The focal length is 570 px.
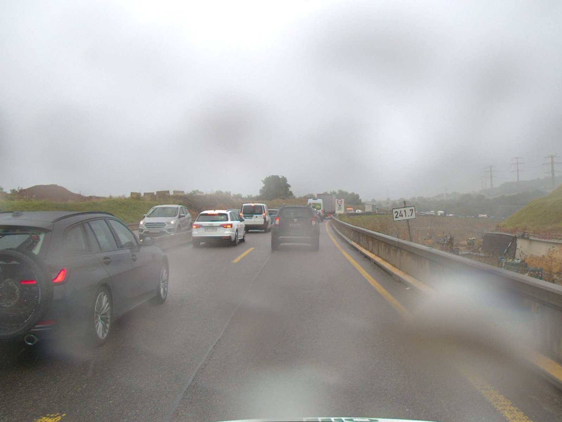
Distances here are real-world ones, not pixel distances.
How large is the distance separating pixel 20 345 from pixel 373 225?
34.0 ft

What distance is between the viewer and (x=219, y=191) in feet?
72.7

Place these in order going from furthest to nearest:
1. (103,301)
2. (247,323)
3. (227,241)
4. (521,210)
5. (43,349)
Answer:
(227,241) → (521,210) → (247,323) → (103,301) → (43,349)

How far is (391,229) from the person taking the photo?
46.4 ft

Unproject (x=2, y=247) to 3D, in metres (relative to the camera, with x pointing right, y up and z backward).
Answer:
(-2.26, -0.28, -4.70)

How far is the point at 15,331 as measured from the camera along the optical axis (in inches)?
193

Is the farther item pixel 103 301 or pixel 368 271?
pixel 368 271

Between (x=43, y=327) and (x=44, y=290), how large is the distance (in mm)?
318

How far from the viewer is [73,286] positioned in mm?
5490

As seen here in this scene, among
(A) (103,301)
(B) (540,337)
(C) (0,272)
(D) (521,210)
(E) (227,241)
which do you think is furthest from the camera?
(E) (227,241)

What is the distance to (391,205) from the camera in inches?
558

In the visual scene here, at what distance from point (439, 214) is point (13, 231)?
11100 mm

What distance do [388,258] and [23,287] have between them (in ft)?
34.5

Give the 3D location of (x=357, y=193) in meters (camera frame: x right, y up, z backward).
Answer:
(1.95, 0.43, -14.31)

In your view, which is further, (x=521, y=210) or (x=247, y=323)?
(x=521, y=210)

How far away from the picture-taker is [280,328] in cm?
726

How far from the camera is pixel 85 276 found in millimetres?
5186

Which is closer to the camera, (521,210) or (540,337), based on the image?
(540,337)

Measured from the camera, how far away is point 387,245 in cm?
1412

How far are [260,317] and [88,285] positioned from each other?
9.02 ft

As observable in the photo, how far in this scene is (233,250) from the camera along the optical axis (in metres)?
20.2

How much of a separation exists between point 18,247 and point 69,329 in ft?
2.50

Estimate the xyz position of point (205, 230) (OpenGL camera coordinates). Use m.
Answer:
(-2.90, -0.71, -22.05)
